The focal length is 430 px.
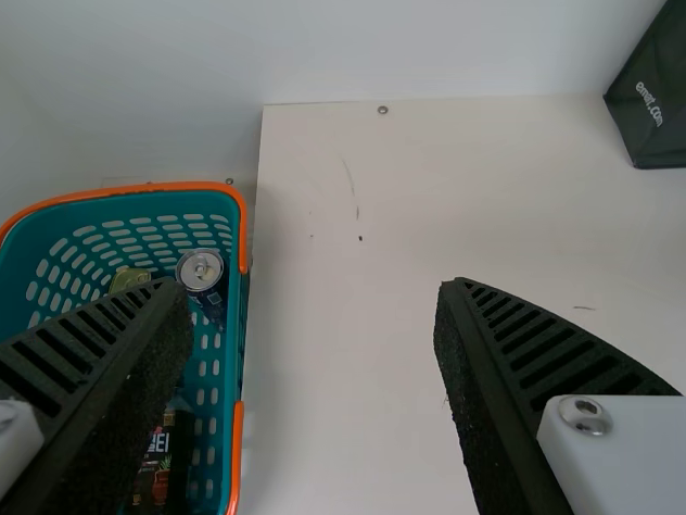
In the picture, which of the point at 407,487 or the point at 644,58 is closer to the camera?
the point at 407,487

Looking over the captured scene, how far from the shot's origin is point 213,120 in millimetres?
619

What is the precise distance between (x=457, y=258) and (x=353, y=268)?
120 mm

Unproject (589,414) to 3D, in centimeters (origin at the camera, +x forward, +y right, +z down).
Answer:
(6.6, 3.9, 2.4)

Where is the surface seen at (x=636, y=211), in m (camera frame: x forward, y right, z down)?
(0.507, 0.355, -0.056)

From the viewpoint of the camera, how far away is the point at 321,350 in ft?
1.459

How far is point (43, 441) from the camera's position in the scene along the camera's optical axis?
0.066 m

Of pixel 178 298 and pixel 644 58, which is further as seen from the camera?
pixel 644 58

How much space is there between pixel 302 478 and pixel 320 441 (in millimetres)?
36

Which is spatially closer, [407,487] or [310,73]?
[407,487]

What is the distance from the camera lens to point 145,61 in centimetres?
52.8

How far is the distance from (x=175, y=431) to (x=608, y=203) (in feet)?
1.906

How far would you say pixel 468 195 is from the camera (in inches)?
20.60

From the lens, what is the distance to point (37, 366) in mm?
83

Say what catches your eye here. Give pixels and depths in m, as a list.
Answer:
- coffee bottle (160, 464): 0.463 m

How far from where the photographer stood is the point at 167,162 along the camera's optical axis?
700 mm

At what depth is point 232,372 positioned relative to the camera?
0.372 metres

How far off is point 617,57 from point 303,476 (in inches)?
24.42
